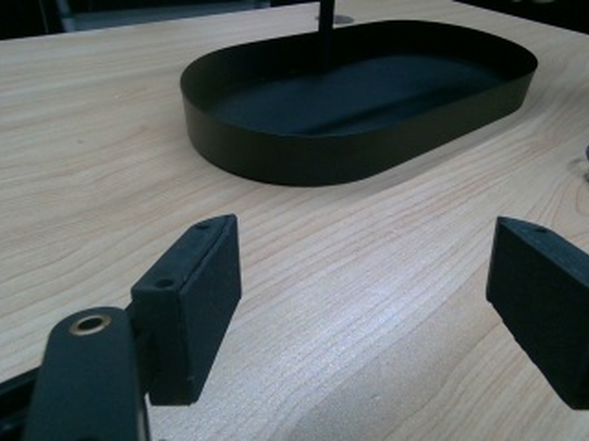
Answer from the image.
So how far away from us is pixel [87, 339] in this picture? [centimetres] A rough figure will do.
6cm
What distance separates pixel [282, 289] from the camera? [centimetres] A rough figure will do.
17cm
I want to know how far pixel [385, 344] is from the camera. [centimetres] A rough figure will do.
15cm
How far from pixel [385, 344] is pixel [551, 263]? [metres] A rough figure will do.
0.08m
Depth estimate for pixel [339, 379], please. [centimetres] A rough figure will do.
14cm
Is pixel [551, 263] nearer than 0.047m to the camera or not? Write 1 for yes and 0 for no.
0
